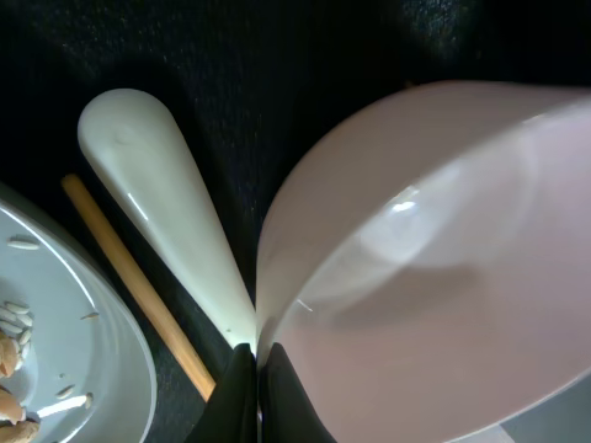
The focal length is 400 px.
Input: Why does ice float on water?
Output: Ice floats because it is less dense than liquid water.
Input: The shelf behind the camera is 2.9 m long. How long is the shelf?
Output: 2.9 m
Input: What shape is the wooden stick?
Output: Long, thin and straight
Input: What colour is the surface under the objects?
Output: Black
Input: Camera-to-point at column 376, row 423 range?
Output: 0.132 metres.
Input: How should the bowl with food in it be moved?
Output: Keep it level and move it slowly so that nothing spills.
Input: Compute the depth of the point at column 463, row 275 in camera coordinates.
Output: 0.144 metres.
